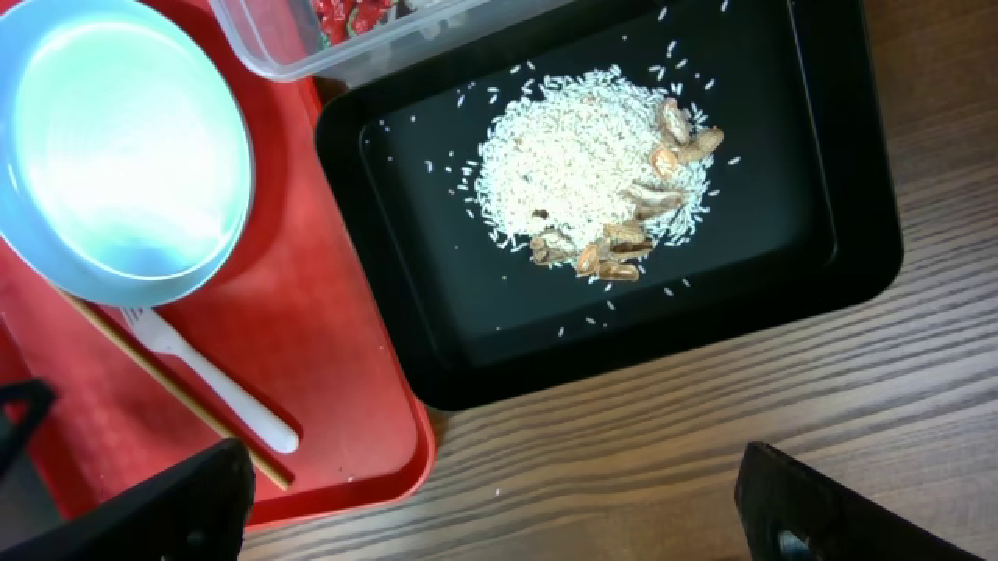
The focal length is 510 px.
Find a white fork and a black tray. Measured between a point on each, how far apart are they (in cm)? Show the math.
White fork: pixel (153, 332), depth ≈ 33.8 cm
Black tray: pixel (796, 251), depth ≈ 28.9 cm
Difference in the image plane ≈ 40.7 cm
Depth difference = 33.8 − 28.9 = 4.9 cm
Straight-line distance = √(difference in the image plane² + depth difference²) = √(40.7² + 4.9²) = 41.0 cm
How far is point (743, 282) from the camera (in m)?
0.296
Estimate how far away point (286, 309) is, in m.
0.332
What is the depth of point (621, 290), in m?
0.305
